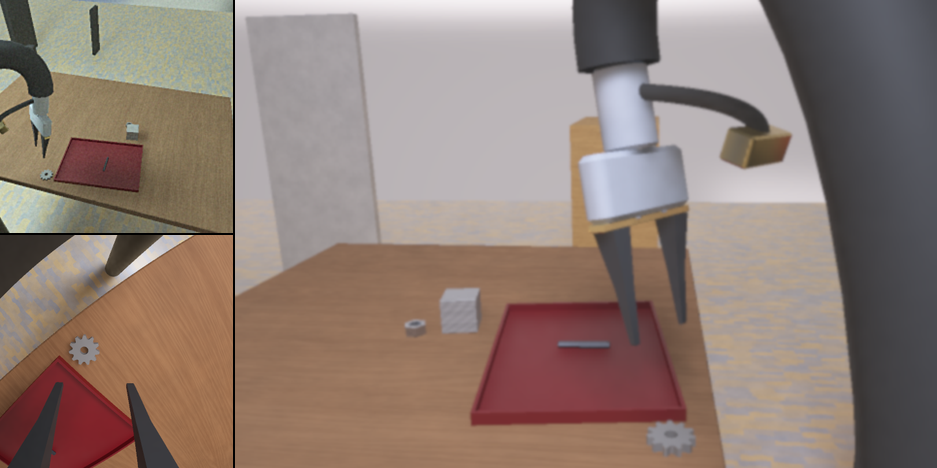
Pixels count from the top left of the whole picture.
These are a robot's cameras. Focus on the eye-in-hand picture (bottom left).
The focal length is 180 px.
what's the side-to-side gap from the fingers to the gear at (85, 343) The side offset from the fingertips to the gear at (85, 343) works out to 1.4 cm to the left.
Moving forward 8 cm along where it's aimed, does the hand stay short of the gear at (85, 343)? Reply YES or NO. YES
